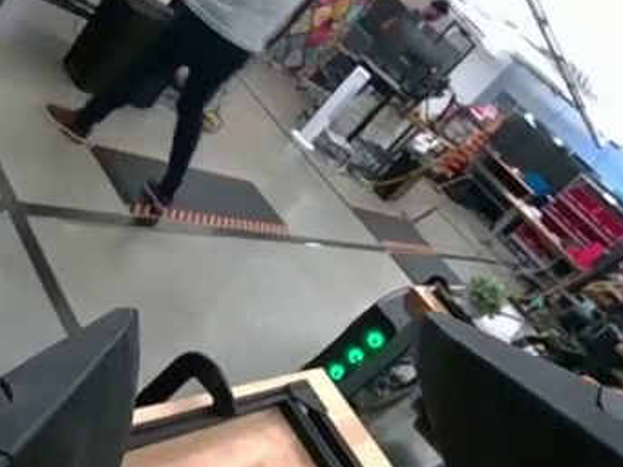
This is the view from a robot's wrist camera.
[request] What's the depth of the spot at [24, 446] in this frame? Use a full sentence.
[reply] The spot at [24, 446] lies at roughly 2.2 inches from the camera.
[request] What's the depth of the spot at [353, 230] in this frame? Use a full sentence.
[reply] The spot at [353, 230] lies at roughly 180.0 inches from the camera.
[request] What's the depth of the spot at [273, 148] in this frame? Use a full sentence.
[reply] The spot at [273, 148] lies at roughly 185.5 inches from the camera.
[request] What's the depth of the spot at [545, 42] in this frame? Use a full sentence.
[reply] The spot at [545, 42] lies at roughly 206.5 inches from the camera.
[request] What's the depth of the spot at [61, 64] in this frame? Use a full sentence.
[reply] The spot at [61, 64] lies at roughly 127.3 inches from the camera.
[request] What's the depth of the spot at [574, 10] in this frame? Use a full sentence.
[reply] The spot at [574, 10] lies at roughly 199.4 inches from the camera.
